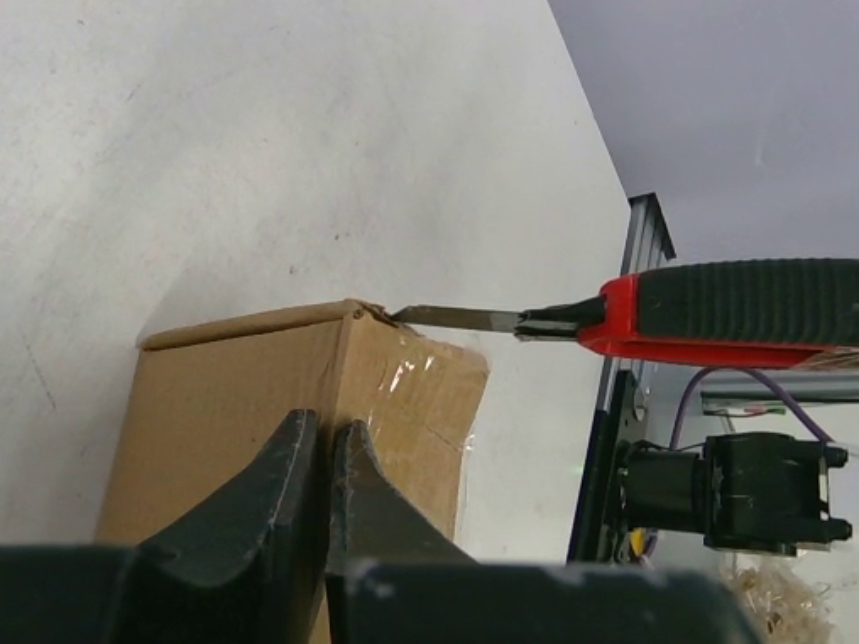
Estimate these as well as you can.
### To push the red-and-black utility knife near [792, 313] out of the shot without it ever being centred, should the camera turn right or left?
left

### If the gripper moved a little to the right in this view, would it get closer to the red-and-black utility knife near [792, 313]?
yes

